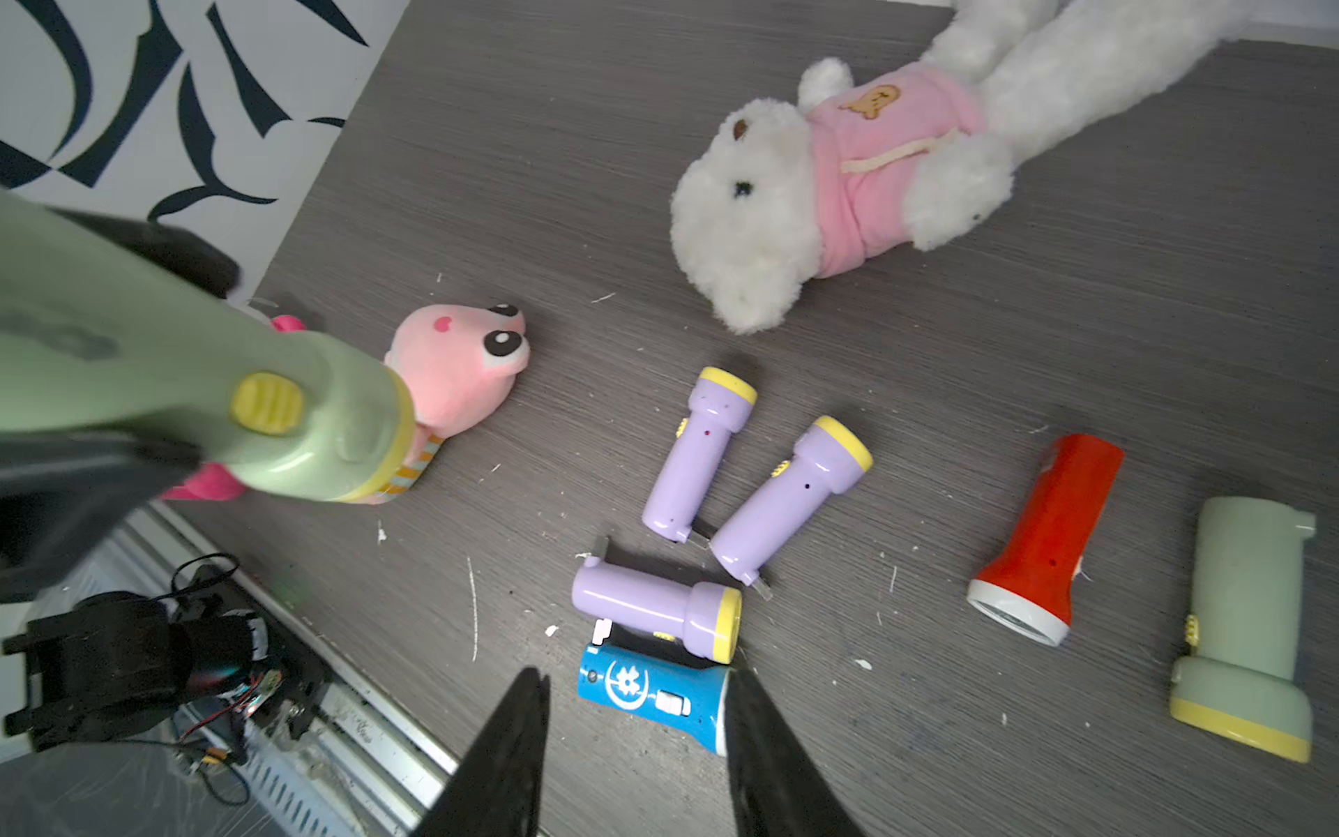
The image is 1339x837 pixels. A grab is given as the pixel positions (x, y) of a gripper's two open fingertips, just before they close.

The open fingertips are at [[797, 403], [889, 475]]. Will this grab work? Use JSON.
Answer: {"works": false, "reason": "off_balance"}

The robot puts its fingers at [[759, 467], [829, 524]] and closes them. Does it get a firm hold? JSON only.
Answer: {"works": true}

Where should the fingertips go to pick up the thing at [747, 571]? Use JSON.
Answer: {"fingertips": [[752, 477], [820, 532]]}

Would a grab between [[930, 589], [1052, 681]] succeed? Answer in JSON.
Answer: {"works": false, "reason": "slips"}

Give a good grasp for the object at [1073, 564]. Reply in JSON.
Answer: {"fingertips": [[993, 508], [1091, 559]]}

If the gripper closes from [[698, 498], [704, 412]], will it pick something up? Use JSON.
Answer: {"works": false, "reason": "too_narrow"}

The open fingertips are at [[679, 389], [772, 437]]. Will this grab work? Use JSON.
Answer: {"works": true}

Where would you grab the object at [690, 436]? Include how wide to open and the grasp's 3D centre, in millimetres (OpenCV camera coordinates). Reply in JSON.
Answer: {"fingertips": [[667, 442], [733, 478]], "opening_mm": 59, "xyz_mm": [42, 27, 362]}

